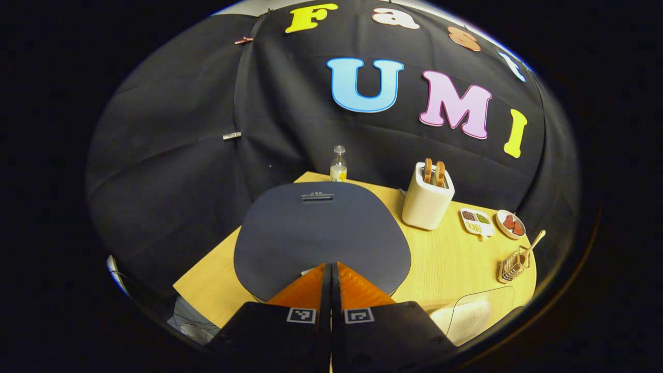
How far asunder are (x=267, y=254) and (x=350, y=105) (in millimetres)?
721

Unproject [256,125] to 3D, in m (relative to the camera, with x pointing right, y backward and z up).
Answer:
(-0.423, -0.769, 0.392)

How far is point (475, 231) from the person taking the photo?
410 mm

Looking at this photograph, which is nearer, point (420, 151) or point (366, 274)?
point (366, 274)

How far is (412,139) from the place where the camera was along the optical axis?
64.4 centimetres

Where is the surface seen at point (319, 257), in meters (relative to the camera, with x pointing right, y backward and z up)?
(-0.018, -0.172, -0.085)

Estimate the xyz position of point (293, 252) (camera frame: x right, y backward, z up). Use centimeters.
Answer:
(-4.8, -17.7, -8.1)

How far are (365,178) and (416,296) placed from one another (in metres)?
0.64

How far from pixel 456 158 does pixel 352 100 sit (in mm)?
553

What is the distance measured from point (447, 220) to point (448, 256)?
0.19 m

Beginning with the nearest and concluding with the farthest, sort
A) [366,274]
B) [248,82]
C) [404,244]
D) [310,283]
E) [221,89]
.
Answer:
[310,283] < [366,274] < [404,244] < [221,89] < [248,82]

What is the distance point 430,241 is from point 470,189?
49.1 cm

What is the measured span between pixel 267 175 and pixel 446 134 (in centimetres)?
95.0

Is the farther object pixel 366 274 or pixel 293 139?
pixel 293 139

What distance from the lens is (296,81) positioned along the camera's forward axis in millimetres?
637

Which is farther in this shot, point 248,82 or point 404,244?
point 248,82

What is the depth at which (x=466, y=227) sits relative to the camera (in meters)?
0.44

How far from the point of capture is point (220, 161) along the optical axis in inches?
27.09

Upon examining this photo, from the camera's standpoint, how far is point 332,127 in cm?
71.9

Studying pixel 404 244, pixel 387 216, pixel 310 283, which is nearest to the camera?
pixel 310 283

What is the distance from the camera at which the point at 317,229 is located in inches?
8.26

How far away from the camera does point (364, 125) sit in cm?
67.6

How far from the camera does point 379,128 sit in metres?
0.67
